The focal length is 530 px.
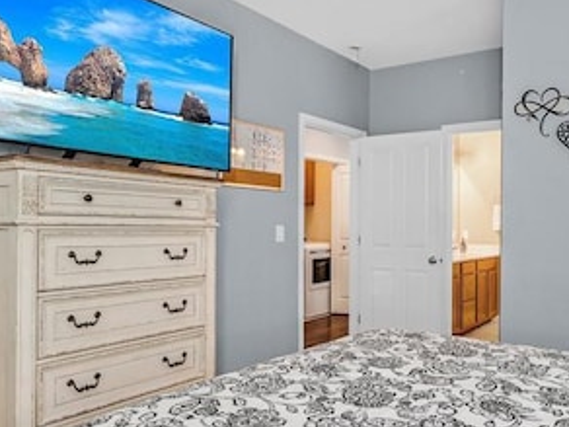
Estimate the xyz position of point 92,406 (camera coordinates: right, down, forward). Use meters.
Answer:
(-0.77, 0.81, 2.42)

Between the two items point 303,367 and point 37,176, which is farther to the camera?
point 37,176

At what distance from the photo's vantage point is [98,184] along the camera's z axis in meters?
2.46

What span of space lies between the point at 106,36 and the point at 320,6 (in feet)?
4.97

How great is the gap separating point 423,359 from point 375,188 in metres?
2.93

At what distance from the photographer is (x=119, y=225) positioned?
254 centimetres

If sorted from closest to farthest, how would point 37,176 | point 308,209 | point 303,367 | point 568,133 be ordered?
point 303,367 → point 37,176 → point 568,133 → point 308,209

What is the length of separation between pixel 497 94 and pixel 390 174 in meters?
1.13

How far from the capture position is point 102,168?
8.04ft

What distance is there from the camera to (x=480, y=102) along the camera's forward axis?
14.0ft

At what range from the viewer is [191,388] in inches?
65.4

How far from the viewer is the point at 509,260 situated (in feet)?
10.0

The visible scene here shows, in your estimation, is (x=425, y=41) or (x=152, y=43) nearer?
(x=152, y=43)

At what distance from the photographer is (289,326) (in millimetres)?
4010

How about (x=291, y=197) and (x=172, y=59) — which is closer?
(x=172, y=59)

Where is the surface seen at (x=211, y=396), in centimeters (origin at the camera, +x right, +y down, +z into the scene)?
(-19, 51, 155)

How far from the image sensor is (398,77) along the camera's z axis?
4803 mm

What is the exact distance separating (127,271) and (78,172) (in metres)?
0.48

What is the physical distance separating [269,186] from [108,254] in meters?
1.59

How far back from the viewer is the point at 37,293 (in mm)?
2257

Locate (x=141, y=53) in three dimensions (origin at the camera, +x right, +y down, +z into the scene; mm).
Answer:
(-695, -817, 2956)

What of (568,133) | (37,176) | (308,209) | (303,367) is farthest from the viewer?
(308,209)

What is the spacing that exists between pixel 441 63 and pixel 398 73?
1.44 feet
